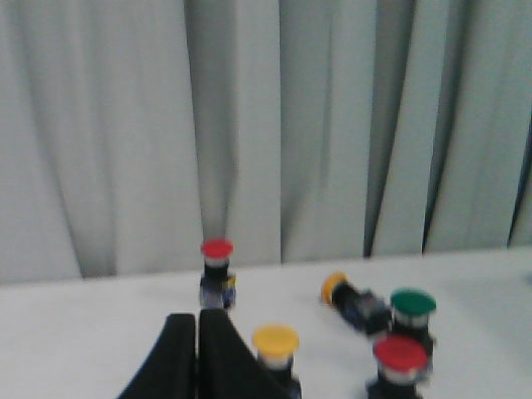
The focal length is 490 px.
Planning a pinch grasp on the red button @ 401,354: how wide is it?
about 3.5cm

